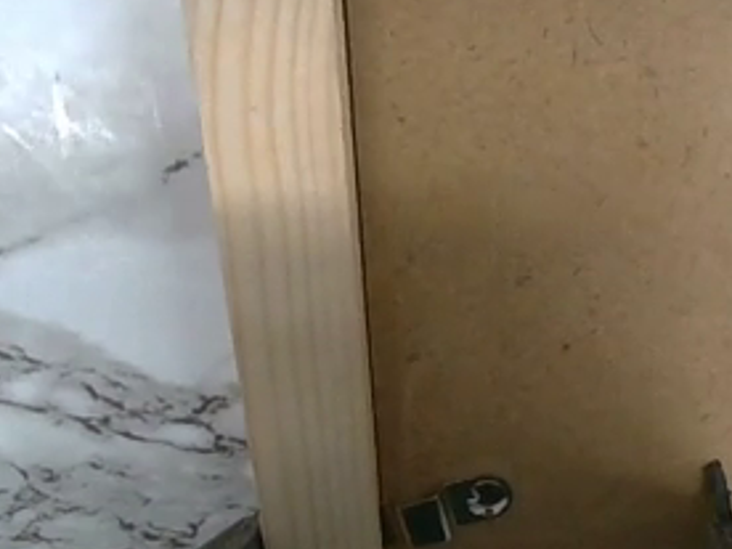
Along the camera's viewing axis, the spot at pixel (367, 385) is 13cm out.
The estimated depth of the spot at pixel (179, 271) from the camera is 14cm.
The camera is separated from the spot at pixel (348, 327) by 12cm.
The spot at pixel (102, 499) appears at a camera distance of 16cm.
